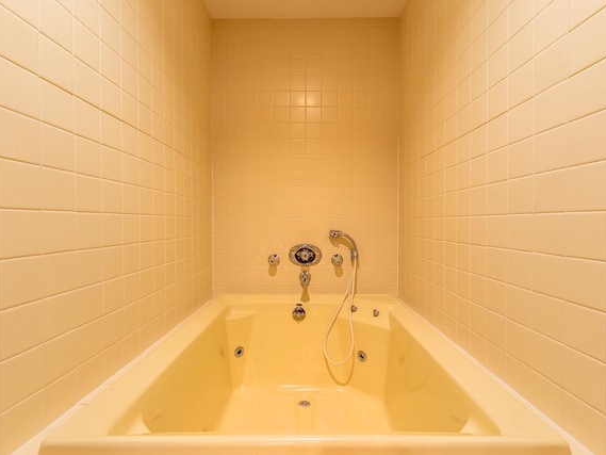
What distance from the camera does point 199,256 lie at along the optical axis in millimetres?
1755

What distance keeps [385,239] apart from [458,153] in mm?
859

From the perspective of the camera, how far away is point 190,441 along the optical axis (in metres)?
0.64

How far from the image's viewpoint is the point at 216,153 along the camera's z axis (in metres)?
2.00

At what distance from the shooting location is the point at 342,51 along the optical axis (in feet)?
6.51

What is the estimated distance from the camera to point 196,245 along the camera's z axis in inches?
67.1

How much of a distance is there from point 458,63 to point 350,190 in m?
0.91

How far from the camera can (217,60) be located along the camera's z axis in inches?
78.5

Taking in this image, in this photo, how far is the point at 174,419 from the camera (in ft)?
3.30

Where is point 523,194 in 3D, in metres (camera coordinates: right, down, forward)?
(0.53, -0.08, 0.83)

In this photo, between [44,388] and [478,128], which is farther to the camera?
[478,128]

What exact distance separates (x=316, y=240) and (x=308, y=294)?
0.31 metres

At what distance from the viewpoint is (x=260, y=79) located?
78.1 inches

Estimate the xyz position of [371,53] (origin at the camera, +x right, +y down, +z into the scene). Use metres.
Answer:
(0.39, -1.00, 1.99)

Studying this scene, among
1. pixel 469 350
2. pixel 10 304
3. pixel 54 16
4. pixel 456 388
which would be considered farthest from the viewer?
pixel 469 350

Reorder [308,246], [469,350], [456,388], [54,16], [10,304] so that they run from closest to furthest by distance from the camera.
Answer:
[10,304]
[54,16]
[456,388]
[469,350]
[308,246]

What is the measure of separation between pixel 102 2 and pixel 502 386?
144cm

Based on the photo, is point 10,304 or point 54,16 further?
point 54,16

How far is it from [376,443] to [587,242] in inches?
21.4

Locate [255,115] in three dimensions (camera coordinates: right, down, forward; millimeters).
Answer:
(-276, -643, 1987)

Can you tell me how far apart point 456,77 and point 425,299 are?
0.90 m

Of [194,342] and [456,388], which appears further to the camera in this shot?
[194,342]

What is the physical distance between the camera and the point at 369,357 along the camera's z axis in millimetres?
1670
